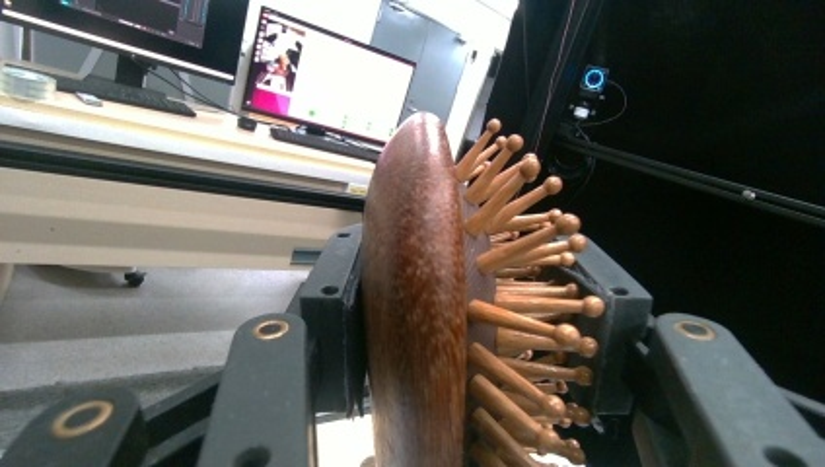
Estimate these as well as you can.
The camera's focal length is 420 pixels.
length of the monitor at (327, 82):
60 cm
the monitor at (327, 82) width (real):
34 cm
